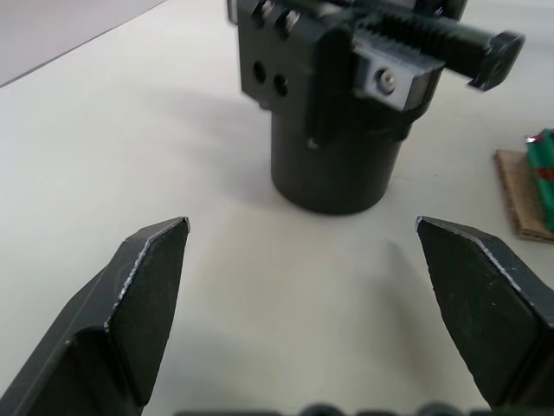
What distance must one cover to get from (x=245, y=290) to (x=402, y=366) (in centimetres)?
4.8

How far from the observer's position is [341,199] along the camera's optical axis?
122mm

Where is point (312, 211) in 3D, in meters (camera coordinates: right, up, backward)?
(0.014, -0.003, -0.129)

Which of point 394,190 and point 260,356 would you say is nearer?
point 260,356

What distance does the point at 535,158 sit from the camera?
135 mm

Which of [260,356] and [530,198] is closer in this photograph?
[260,356]

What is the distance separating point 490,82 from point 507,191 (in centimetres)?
6.8

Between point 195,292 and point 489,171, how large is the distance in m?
0.130

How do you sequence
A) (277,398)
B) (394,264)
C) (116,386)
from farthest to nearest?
(394,264), (277,398), (116,386)

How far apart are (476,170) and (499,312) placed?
99 millimetres

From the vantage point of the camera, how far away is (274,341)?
0.093m

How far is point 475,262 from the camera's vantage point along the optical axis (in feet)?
0.238

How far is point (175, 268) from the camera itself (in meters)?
0.086

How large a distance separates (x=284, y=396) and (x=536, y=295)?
2.32 inches

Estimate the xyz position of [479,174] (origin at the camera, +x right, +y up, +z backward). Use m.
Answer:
(0.087, 0.012, -0.144)

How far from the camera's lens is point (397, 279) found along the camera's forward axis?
10.6 centimetres

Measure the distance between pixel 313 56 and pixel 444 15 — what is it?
1.67 inches

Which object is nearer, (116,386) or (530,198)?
(116,386)

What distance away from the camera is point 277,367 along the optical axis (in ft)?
0.291

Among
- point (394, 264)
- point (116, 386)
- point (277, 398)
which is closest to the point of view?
point (116, 386)

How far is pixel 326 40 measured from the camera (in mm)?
73

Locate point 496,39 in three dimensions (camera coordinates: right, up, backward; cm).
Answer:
(5.1, 3.7, -7.8)

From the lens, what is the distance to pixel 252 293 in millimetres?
104
